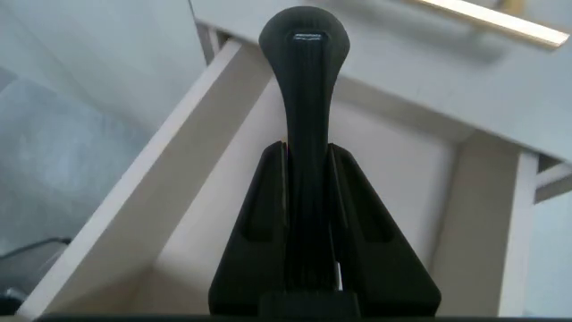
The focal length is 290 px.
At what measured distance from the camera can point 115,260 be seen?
0.291 metres

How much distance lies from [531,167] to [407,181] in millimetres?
181

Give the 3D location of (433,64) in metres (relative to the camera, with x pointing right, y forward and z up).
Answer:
(0.120, 0.233, 0.076)

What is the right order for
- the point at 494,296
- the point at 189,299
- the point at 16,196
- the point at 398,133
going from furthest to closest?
the point at 16,196 > the point at 398,133 > the point at 189,299 > the point at 494,296

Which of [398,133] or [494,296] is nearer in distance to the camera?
[494,296]

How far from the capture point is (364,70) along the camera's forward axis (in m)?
0.268

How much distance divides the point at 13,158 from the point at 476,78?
41.96 inches

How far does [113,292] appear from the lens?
0.311m

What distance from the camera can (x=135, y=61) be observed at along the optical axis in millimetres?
435

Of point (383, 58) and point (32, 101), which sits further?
point (32, 101)

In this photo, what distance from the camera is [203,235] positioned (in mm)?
391

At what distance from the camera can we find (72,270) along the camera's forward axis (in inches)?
9.51

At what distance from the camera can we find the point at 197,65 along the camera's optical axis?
1.245ft

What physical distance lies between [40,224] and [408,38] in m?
0.906

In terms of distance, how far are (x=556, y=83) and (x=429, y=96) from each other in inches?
3.33

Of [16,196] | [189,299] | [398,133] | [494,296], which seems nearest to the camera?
[494,296]

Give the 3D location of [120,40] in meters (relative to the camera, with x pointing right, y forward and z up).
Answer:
(-0.228, 0.402, 0.165)

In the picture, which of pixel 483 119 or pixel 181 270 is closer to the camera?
pixel 483 119

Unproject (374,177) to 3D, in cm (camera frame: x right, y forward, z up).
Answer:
(13.9, 44.9, -2.8)

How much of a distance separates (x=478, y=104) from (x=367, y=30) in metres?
0.116

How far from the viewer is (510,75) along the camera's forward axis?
0.214 meters

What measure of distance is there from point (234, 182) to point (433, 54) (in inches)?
11.75

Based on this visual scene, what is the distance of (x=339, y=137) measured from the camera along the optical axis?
1.577 feet
